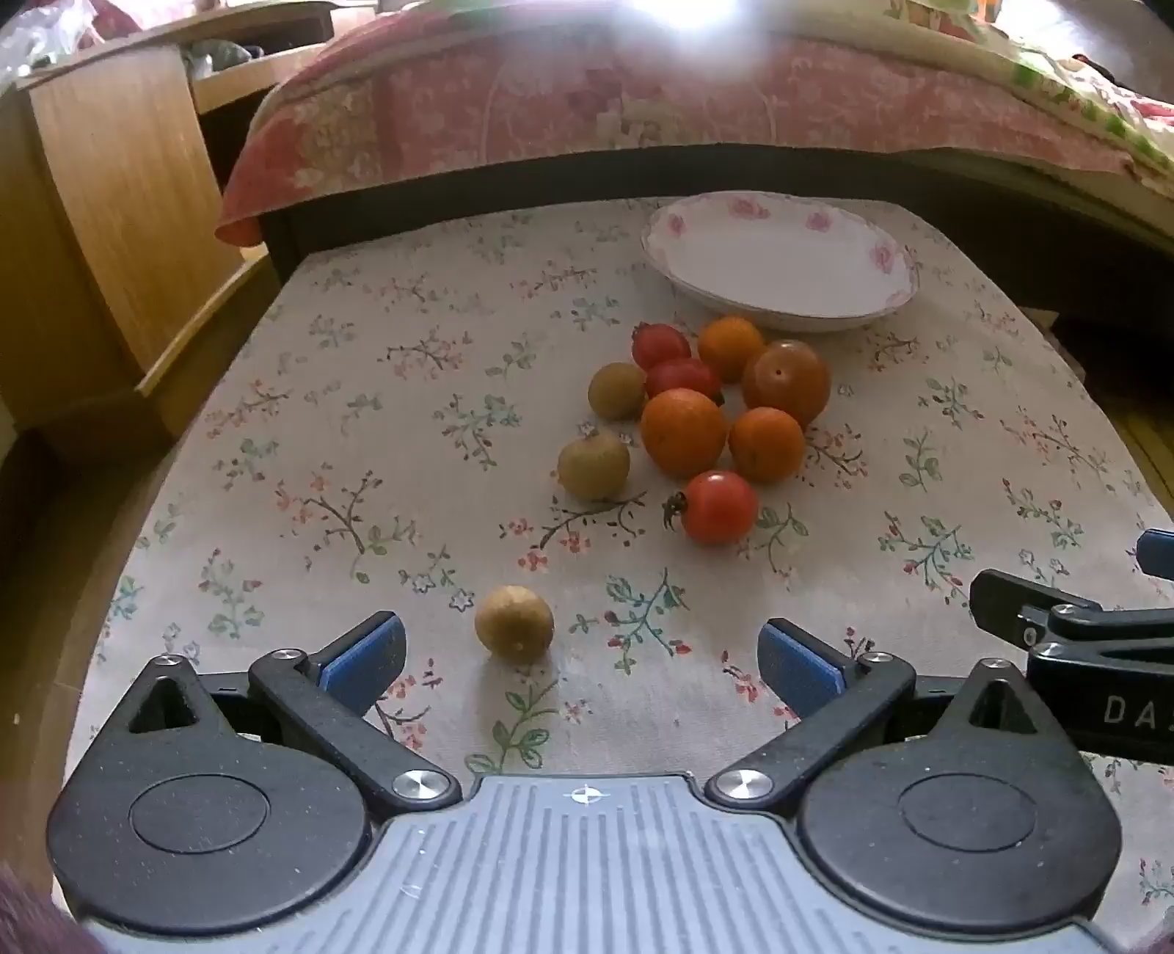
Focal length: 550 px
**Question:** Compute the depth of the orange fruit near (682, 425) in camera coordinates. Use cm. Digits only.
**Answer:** 21.8

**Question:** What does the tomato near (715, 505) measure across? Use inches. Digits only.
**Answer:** 1.2

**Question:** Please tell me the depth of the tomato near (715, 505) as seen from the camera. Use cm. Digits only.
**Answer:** 19.8

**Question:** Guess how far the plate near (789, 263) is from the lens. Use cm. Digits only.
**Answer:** 33.9

